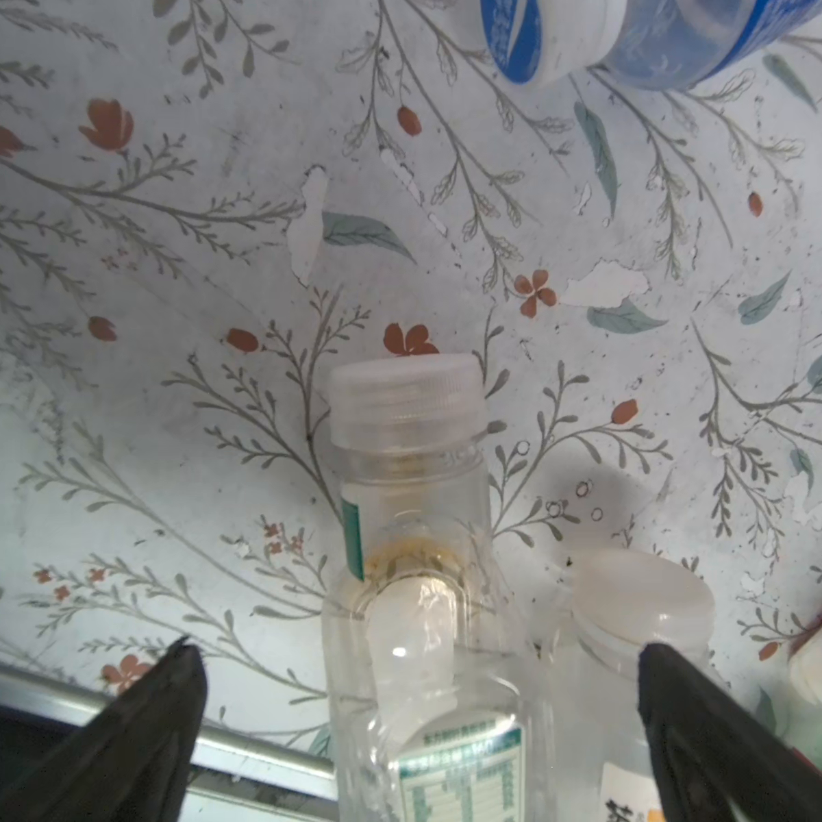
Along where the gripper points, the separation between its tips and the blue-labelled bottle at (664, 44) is 78 mm.
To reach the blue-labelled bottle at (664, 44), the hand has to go right.
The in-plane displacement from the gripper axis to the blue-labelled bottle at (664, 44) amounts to 61 mm right and 112 mm up.
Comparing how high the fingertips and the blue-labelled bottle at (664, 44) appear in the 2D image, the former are lower.
